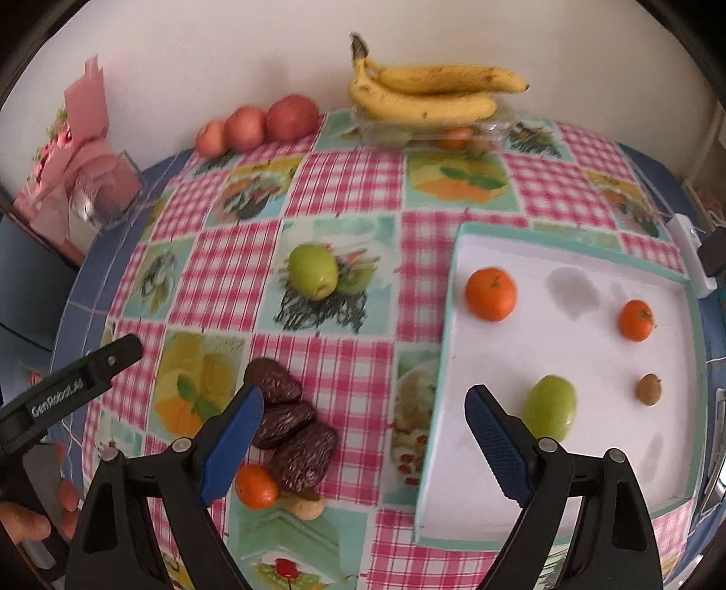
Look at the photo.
Compare the depth of pixel (497, 387) and pixel (145, 376). Which is farther?
Pixel (145, 376).
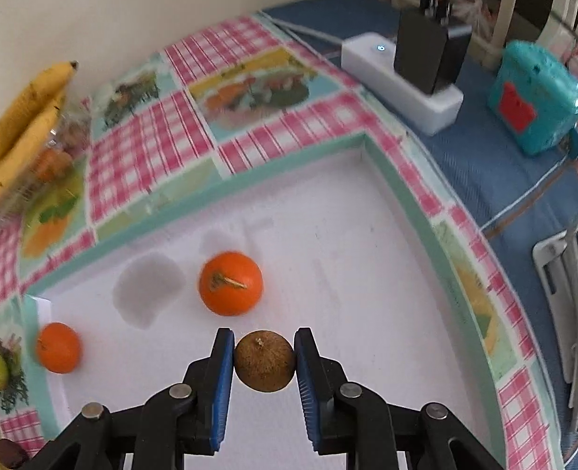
Compare the depth of pixel (346, 144) and pixel (117, 106). Which is farther?
Pixel (117, 106).
